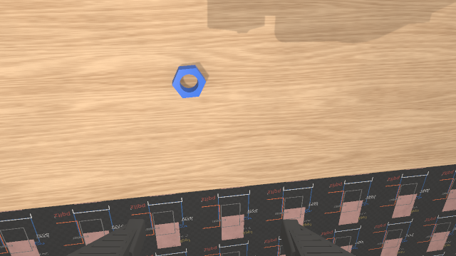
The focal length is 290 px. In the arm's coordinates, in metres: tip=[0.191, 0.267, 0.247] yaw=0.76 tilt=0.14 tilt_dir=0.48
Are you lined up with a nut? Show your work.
Nut: pixel (191, 90)
Spot straight below the gripper: (189, 79)
Error right in the image ≈ 0.001 m
Error up in the image ≈ -0.012 m
Image right, in the arm's axes = (cos(yaw), sin(yaw)) = (cos(0.76), sin(0.76)) = (0.725, 0.689)
Image up, in the arm's axes = (-sin(yaw), cos(yaw)) = (-0.689, 0.725)
Move = error right * image right + error up * image up = 0.001 * (0.725, 0.689) + (-0.012) * (-0.689, 0.725) = (0.009, -0.008) m
New position = tip + move = (0.191, 0.267) + (0.009, -0.008) = (0.200, 0.259) m
Length of the move = sqrt(0.009^2 + (-0.008)^2) = 0.012 m
Lined up (within 0.02 m)? 0.012 < 0.02, so yes
